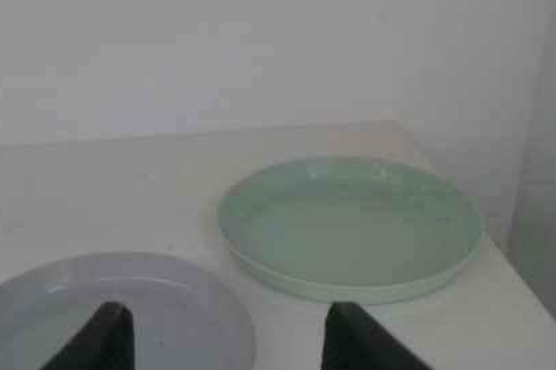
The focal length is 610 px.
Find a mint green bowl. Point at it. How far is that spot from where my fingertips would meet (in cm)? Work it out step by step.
Where the fingertips would meet: at (226, 347), depth ≈ 11.9 cm
Mint green bowl: at (348, 226), depth ≈ 46.3 cm
Forward = object depth − fingertip depth = 46.3 − 11.9 = 34.4 cm
Right of the fingertips ≈ 11.4 cm
Down from the fingertips ≈ 0.1 cm
Total distance = √(forward² + right² + down²) = √(34.4² + 11.4² + 0.1²) = 36.2 cm
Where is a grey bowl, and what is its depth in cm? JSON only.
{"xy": [35, 340], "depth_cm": 36.8}
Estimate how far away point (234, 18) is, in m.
0.588
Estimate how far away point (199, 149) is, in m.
0.610
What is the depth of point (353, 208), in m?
0.486
